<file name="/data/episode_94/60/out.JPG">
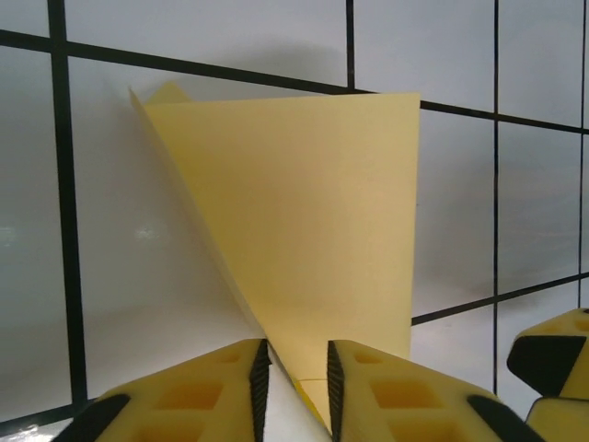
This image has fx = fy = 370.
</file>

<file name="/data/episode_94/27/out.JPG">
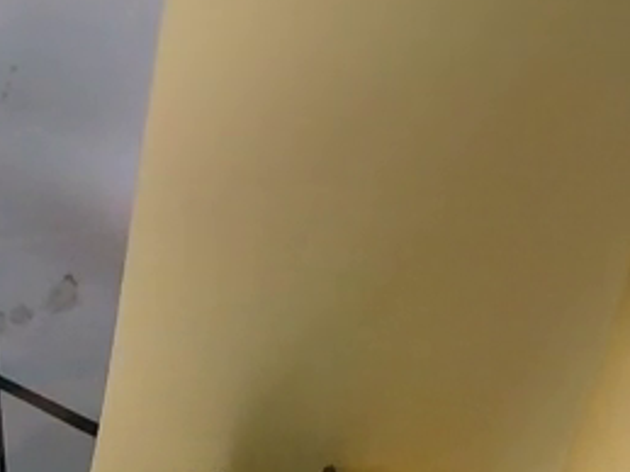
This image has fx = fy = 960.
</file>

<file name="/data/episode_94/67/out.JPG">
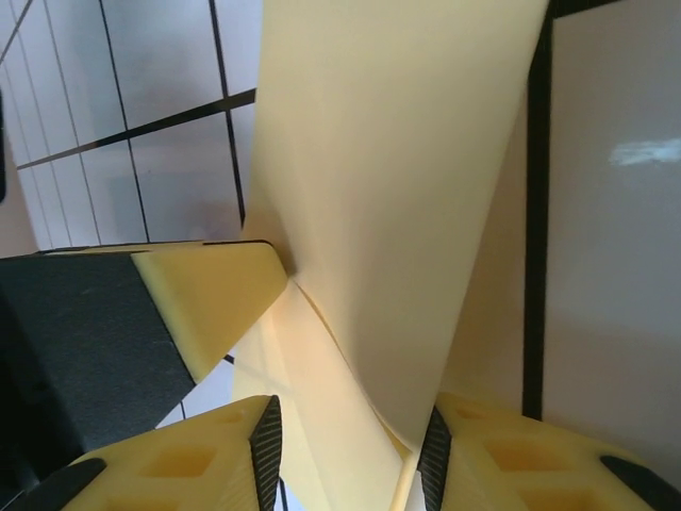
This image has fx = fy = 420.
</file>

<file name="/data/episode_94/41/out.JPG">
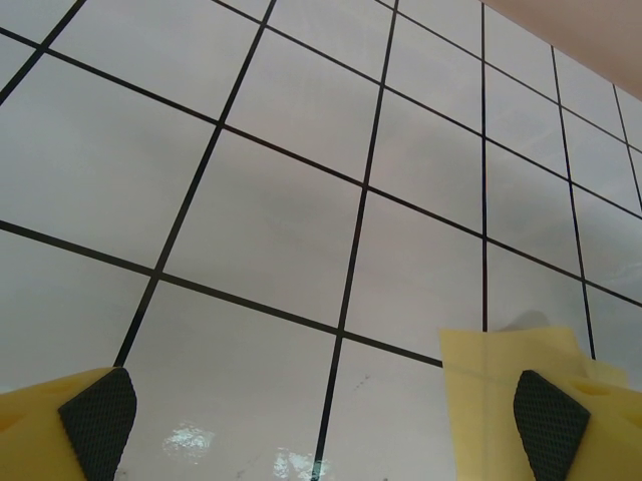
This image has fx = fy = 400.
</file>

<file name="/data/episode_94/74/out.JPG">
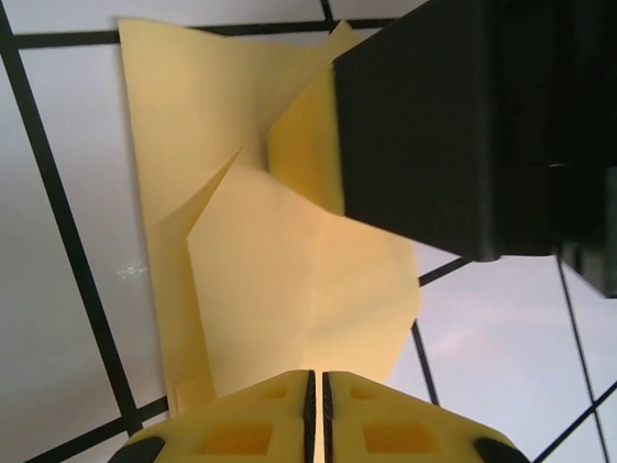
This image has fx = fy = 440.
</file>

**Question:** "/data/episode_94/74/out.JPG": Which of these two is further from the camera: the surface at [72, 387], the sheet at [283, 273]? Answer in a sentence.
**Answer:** The sheet at [283, 273] is the more distant one.

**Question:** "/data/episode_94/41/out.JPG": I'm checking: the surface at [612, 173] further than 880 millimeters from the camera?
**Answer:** No

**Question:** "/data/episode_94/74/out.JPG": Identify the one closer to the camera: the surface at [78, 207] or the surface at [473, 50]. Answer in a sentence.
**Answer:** It's the surface at [473, 50].

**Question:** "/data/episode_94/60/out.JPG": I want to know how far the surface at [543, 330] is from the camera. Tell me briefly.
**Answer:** 138 millimeters or so.

